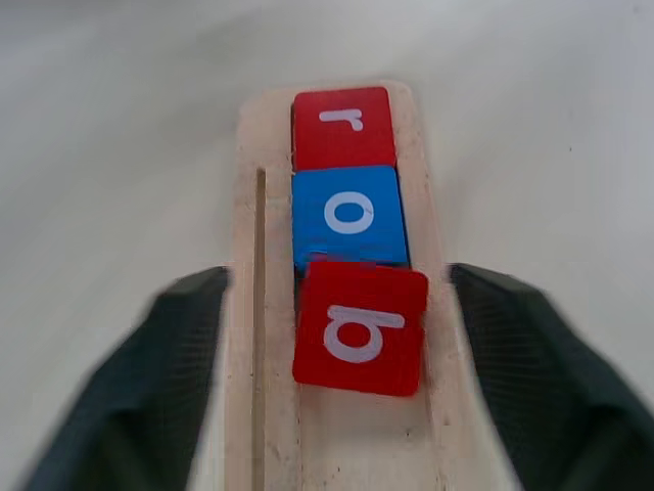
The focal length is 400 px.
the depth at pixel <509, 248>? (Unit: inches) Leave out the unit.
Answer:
4.9
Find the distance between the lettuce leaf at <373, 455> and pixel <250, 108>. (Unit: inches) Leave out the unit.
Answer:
Not found.
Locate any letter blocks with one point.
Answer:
<347, 239>
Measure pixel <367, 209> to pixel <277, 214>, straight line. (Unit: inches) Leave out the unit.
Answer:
1.2
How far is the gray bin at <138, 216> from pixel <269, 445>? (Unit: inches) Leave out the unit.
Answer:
Not visible.
